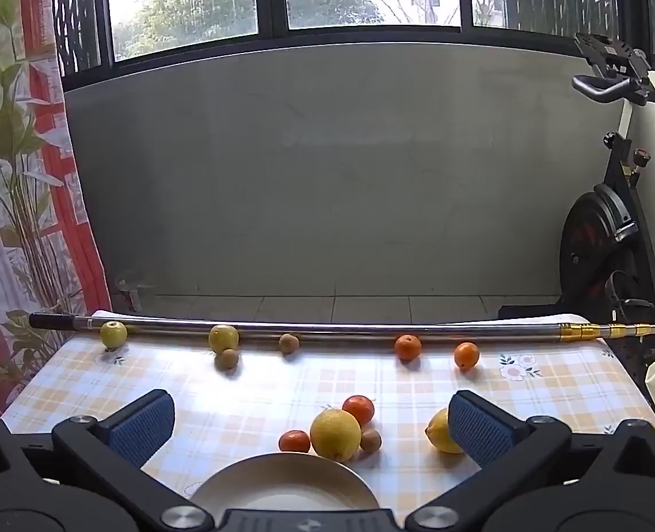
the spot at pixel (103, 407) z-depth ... 20 inches.
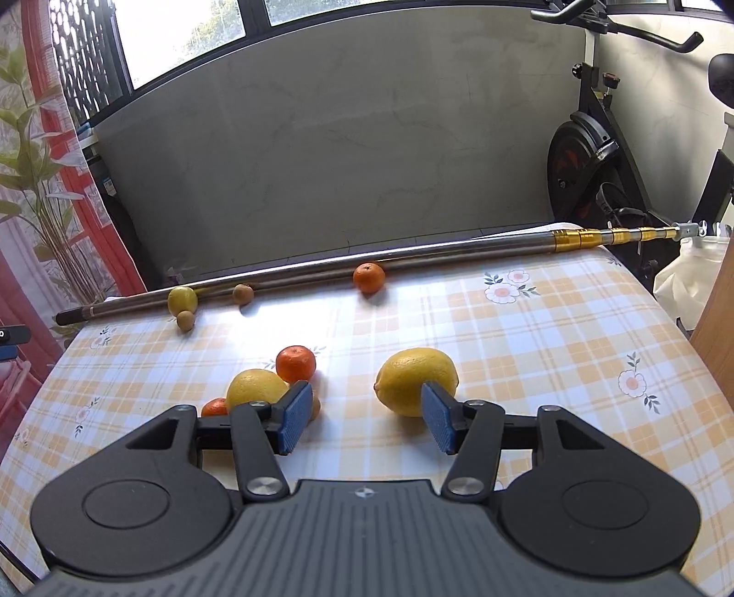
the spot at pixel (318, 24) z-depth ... 40 inches.
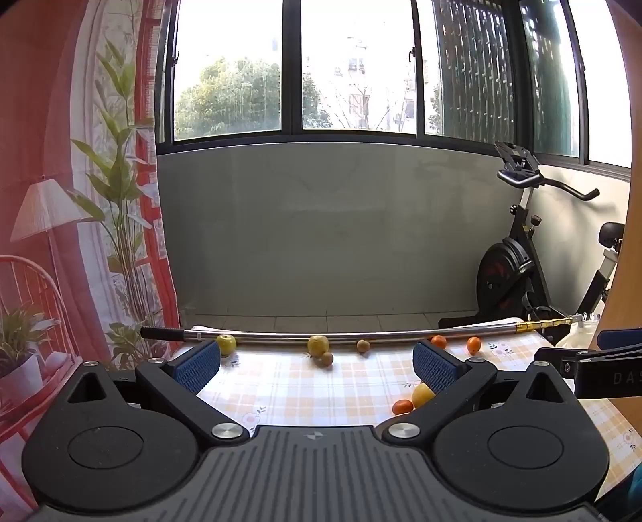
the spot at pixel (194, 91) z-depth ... 56 inches.
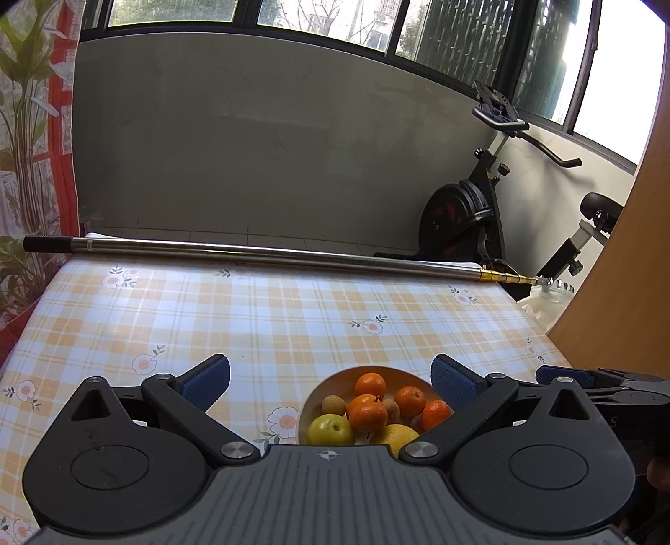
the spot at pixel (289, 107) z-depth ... 48 inches.
